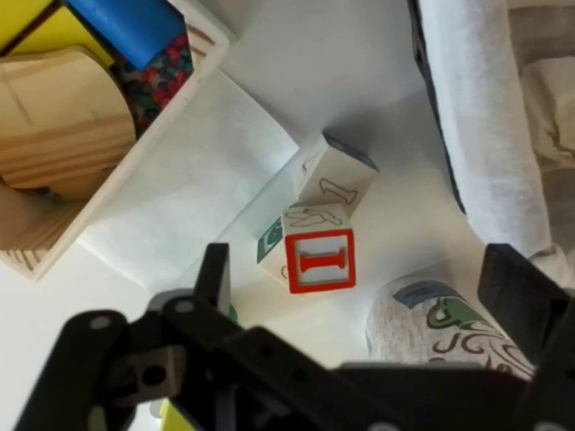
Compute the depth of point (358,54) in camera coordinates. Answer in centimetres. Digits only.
22.8
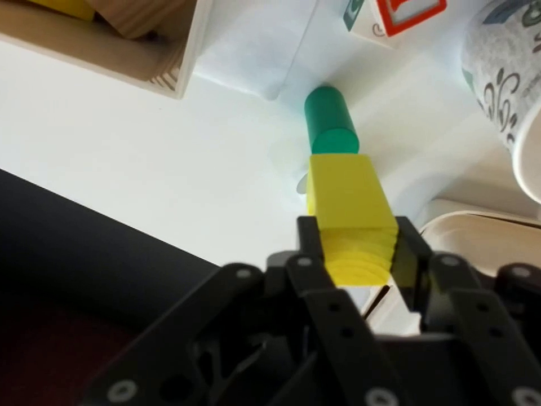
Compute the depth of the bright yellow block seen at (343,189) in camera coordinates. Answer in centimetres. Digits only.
17.5
